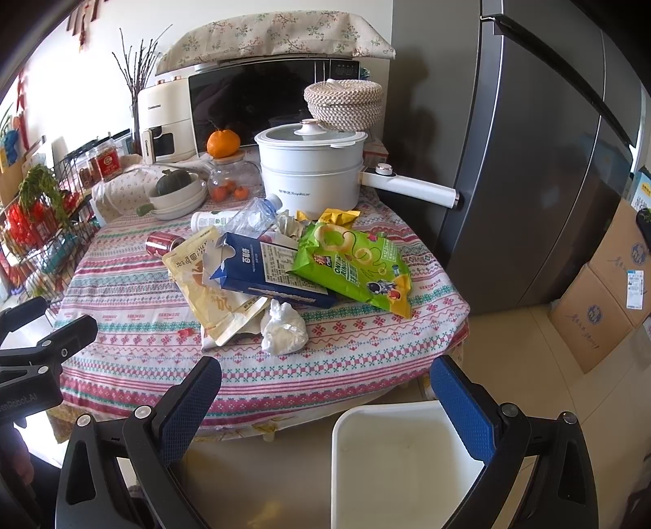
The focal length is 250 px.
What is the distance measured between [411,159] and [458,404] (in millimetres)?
726

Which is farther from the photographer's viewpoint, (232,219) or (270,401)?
(232,219)

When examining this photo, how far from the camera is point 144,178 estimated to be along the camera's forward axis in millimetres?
584

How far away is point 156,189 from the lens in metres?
0.503

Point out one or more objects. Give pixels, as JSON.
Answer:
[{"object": "grey fridge", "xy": [529, 163]}]

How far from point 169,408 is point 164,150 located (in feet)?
2.762

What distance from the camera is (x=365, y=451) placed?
330 mm

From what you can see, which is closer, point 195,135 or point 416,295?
point 416,295

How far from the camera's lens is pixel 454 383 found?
85 millimetres

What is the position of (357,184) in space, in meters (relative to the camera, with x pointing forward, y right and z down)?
(0.489, 0.063, -0.210)

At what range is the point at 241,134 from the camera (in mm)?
544

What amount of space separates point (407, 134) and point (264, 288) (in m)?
0.652

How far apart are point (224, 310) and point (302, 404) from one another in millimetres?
151

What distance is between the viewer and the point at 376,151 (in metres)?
0.689

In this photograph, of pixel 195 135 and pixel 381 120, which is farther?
pixel 381 120

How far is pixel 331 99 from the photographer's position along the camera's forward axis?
37.8 centimetres

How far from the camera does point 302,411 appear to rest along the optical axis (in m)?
0.304

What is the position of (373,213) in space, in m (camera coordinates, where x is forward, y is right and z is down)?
(0.532, 0.103, -0.161)
